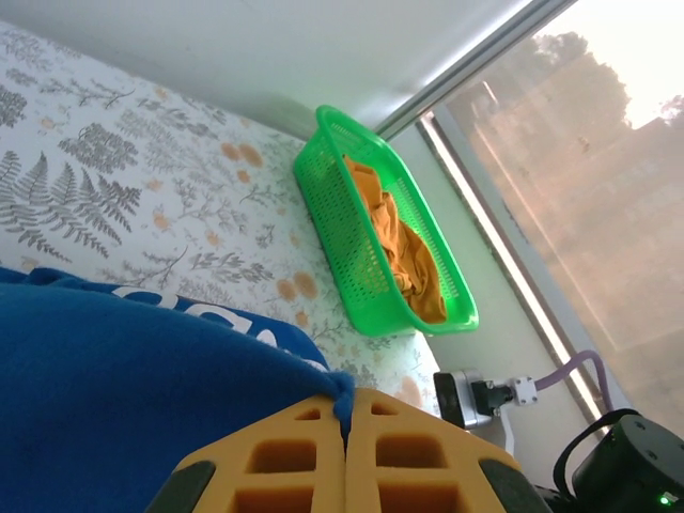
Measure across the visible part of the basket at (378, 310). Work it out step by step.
Physical span: about 34.0 cm
Edge pixels: (319, 108), (422, 332)
Apparent span = sqrt((422 - 319)^2 + (332 - 108)^2) = 247 px
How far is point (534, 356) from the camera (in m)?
0.737
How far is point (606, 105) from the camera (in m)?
0.668
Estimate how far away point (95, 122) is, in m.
0.399
